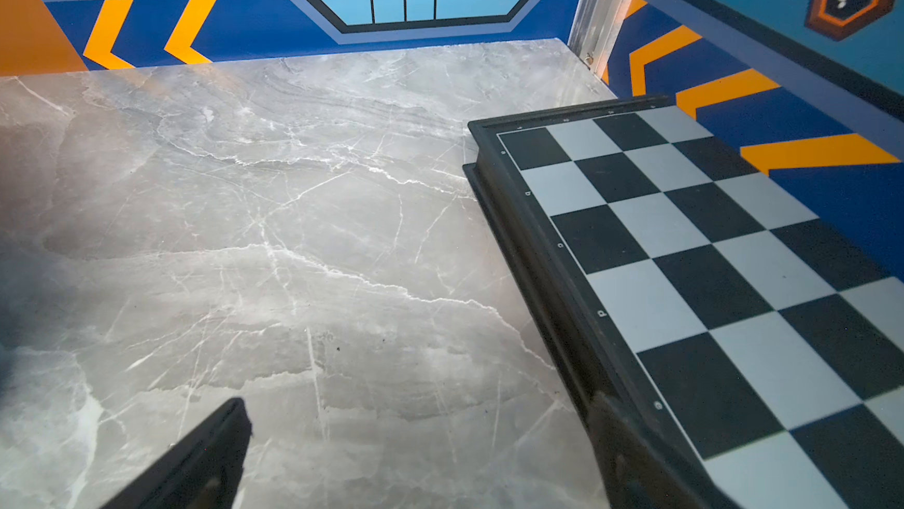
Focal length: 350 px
Q: Determine whether the chequered board at (x=775, y=334) is positioned to the right of the gripper in the frame.
[a] No
[b] Yes
A: b
